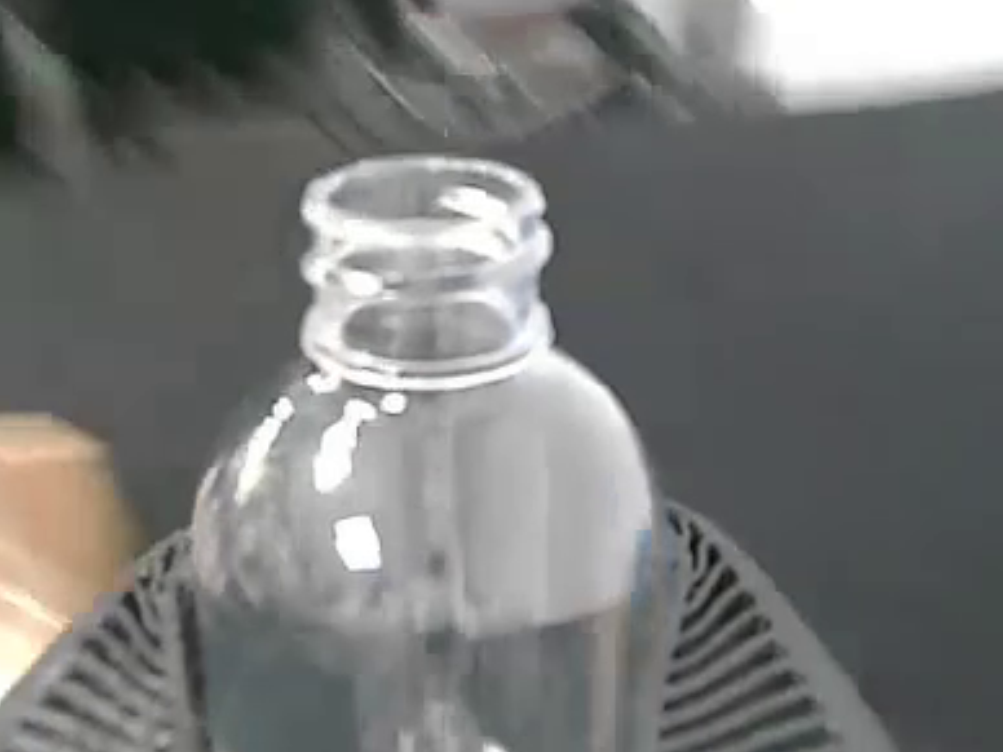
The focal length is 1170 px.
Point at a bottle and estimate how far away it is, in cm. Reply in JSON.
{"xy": [438, 564], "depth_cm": 10.0}
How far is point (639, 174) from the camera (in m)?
0.450
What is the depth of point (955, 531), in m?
0.329
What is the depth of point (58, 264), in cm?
44.7
